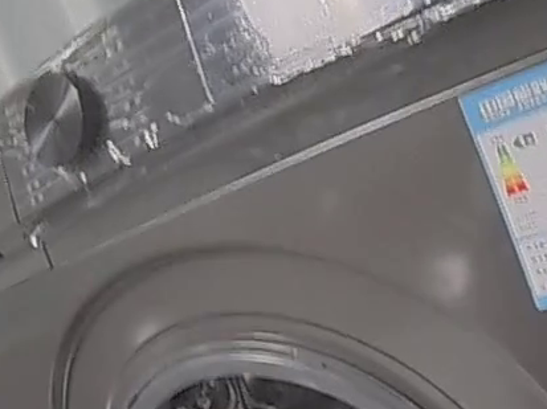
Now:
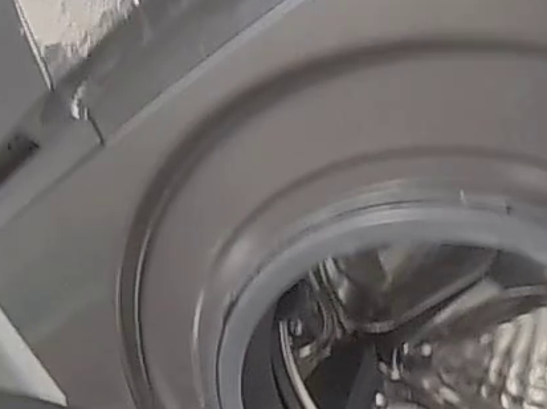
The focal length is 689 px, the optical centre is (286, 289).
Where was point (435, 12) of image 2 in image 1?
[281, 231]
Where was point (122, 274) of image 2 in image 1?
[56, 361]
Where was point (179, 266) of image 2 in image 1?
[100, 363]
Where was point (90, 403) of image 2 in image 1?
out of view
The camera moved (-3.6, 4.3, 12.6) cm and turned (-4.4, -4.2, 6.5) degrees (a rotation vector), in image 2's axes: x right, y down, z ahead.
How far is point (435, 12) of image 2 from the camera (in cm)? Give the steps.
Same point in image 1: (281, 231)
Lens distortion: too large to triangulate
Estimated depth ≈ 24.6 cm
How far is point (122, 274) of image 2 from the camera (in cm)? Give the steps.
Same point in image 1: (56, 361)
Lens distortion: too large to triangulate
Estimated depth ≈ 41.4 cm
